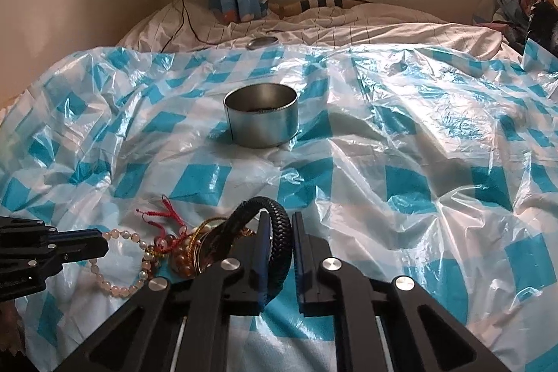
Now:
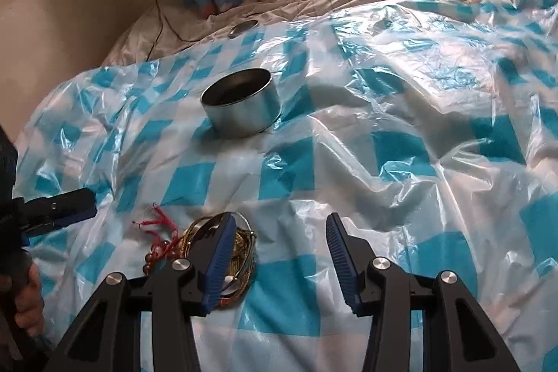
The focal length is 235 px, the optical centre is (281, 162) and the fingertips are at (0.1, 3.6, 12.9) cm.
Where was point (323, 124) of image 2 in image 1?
[340, 150]
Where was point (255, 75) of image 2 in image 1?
[280, 90]
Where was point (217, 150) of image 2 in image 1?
[232, 155]
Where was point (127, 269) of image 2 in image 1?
[124, 258]
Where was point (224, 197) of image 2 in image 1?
[240, 201]
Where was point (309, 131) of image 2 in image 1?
[328, 152]
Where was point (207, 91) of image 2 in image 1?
[231, 96]
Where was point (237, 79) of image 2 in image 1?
[264, 90]
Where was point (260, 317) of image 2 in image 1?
[273, 321]
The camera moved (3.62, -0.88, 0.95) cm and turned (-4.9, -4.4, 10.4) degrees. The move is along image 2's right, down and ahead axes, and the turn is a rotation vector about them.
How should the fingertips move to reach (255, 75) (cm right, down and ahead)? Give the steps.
Same point in image 1: (280, 90)
Lens distortion: small
With the camera's turn undone = (280, 90) rotated by (4.9, 4.4, -10.4) degrees = (283, 67)
Shift in x = 283 - 255 = 28 px
Pixels from centre = 283 - 281 = 2 px
Depth = (focal length * move right - pixels from centre * move ahead) / shift = (235 * 3.62 - 2 * 0.95) / 28 = (850.7 - 1.9) / 28 = 848.8 / 28 = 30.3 cm
Right of the camera ≈ -3.5 cm
Down from the camera ≈ -11.9 cm
From the fingertips = (right, down, depth) - fingertips = (-3.5, -11.9, 30.3) - (0.1, 3.6, 12.9) = (-3.6, -15.5, 17.4) cm
If I closed now, would that point be between the fingertips? no
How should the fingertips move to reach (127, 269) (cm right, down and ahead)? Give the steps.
Same point in image 1: (124, 258)
Lens distortion: too large to triangulate
Depth ≈ 18.3 cm
Right of the camera ≈ -15.7 cm
Down from the camera ≈ 11.0 cm
From the fingertips = (right, down, depth) - fingertips = (-15.7, 11.0, 18.3) - (0.1, 3.6, 12.9) = (-15.8, 7.4, 5.4) cm
If I closed now, would that point be between the fingertips? no
